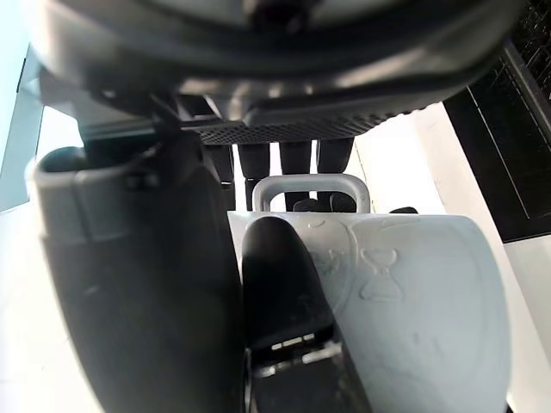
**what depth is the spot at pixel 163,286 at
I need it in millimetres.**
44mm

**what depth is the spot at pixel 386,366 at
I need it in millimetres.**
69mm

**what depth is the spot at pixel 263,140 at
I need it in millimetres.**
96mm

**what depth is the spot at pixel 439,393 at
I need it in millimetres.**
65mm

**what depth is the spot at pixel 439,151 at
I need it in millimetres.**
271mm

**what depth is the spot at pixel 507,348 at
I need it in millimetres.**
68mm

